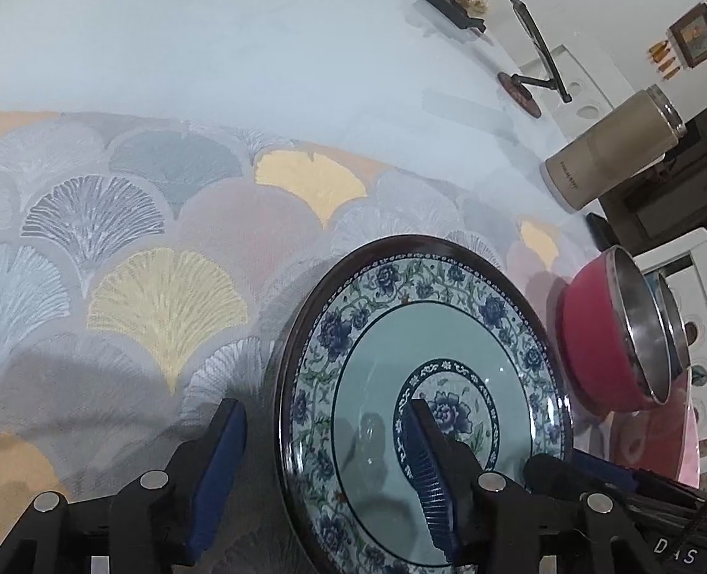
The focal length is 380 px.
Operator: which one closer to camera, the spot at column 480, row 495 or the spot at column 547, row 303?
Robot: the spot at column 480, row 495
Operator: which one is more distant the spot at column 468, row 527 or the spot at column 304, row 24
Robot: the spot at column 304, row 24
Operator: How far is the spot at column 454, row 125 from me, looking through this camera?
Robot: 31.0 cm
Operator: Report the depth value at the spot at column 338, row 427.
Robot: 13.1 cm
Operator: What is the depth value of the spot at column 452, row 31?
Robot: 50.0 cm
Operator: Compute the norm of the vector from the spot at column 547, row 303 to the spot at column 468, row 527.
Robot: 21.8 cm
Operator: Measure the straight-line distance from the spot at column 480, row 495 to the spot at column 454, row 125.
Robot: 31.0 cm
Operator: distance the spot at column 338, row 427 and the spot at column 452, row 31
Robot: 61.7 cm
